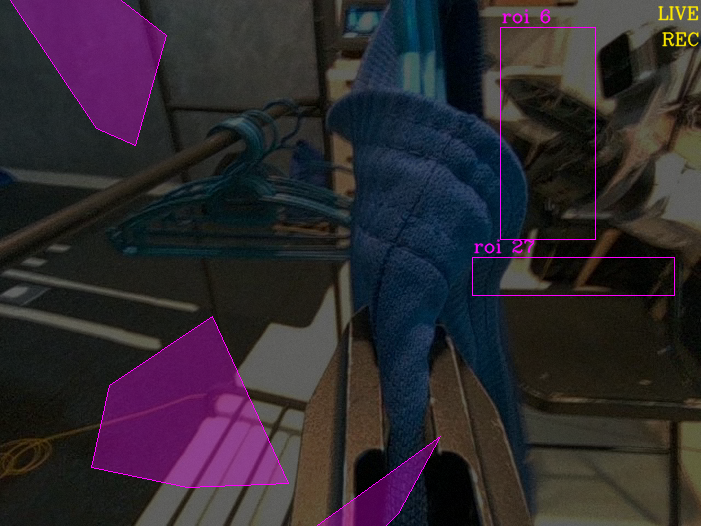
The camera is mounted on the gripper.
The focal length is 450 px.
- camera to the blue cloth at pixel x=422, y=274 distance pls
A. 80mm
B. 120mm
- A
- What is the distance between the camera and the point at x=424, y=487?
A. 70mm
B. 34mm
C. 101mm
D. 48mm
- A
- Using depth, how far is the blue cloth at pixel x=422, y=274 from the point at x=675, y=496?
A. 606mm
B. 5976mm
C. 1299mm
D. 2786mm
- C
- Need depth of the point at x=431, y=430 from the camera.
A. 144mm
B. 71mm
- B
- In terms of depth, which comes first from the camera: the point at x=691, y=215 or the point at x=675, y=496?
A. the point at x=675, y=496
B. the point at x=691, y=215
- B
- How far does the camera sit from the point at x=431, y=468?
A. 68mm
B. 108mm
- A
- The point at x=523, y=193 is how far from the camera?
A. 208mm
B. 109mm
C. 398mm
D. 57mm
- B
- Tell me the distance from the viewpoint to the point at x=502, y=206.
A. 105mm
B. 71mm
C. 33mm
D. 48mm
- A
